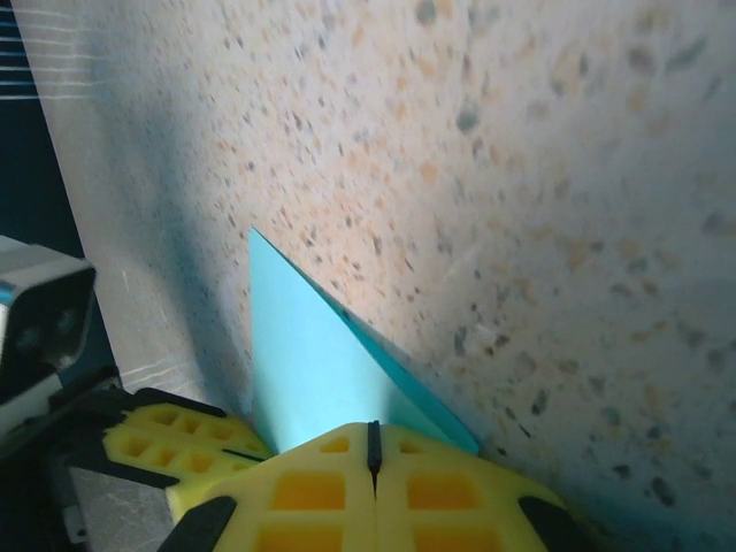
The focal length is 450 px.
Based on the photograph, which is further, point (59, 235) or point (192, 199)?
point (59, 235)

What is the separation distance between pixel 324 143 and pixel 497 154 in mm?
44

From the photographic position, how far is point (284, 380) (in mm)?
145

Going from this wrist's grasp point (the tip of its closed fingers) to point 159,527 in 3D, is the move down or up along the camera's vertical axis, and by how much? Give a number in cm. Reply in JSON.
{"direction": "down", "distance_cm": 4.7}

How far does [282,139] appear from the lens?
10.9 cm

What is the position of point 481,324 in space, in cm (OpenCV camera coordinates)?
(1.8, 0.7, 7.3)

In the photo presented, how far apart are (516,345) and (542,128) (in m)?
0.031

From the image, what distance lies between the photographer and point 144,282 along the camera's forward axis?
0.308 m

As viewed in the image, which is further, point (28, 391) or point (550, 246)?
point (28, 391)

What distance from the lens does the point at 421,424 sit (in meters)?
0.089

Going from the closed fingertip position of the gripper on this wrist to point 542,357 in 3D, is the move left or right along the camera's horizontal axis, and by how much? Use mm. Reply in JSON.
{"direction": "right", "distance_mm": 24}

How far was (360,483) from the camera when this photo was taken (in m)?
0.066

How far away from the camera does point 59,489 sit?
151 mm

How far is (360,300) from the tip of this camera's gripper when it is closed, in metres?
0.031

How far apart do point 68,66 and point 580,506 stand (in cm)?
42.7

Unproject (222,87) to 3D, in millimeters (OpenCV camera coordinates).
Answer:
(-42, -55, 129)

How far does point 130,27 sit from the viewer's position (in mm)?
186

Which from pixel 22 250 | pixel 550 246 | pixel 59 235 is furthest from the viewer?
pixel 59 235

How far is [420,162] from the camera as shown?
0.074 meters

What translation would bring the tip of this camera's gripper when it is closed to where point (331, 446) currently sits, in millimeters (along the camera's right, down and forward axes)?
(-8, -5, -14)

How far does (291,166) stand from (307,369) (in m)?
0.057

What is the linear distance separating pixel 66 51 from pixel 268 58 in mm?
327

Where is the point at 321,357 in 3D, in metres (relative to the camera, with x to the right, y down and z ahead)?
(-0.013, 0.020, 0.119)

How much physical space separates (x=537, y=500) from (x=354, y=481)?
0.084 feet

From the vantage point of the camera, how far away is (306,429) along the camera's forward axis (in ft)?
0.463

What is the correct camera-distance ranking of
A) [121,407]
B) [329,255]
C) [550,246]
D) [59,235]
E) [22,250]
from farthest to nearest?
[59,235] → [121,407] → [22,250] → [329,255] → [550,246]

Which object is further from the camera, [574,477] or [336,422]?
[336,422]
